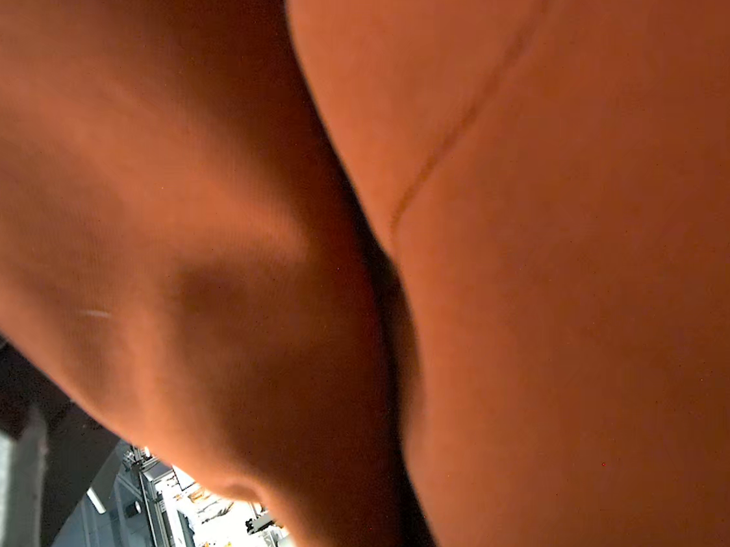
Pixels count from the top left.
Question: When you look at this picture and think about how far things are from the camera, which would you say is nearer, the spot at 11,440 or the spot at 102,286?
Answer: The spot at 102,286.

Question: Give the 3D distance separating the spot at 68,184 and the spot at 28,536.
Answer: Around 0.092 m.

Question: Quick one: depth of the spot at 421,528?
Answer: Around 0.068 m.

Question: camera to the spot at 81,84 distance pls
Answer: Around 0.048 m.

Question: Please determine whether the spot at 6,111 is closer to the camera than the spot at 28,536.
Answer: Yes.

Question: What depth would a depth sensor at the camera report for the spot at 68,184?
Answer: Around 0.052 m.

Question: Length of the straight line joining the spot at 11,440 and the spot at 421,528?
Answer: Around 0.081 m.

